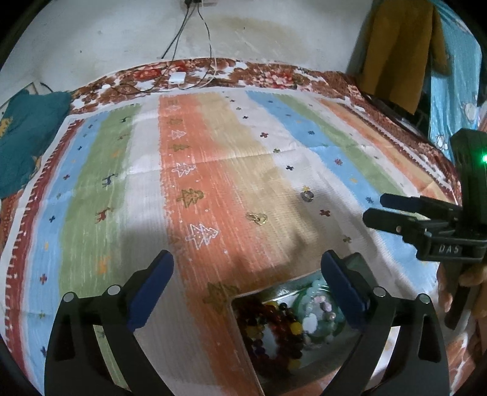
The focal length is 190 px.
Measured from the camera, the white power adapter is 0.642 m away.
